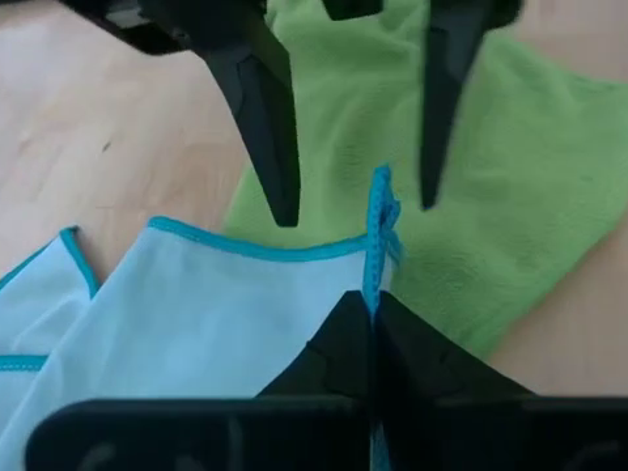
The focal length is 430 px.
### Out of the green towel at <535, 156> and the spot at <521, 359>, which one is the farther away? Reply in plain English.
From the camera's viewpoint, the farther of the green towel at <535, 156> and the spot at <521, 359> is the green towel at <535, 156>.

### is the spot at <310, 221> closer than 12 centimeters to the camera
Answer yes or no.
No

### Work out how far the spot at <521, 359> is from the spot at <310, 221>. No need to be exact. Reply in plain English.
Measured point to point, the spot at <521, 359> and the spot at <310, 221> are 10 centimeters apart.

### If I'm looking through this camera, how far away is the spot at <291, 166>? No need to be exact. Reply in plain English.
The distance between the lens and the spot at <291, 166> is 14 centimeters.

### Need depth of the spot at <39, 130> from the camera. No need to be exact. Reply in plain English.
From the lens, the spot at <39, 130> is about 30 centimeters away.

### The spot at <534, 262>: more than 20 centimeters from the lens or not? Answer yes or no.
No

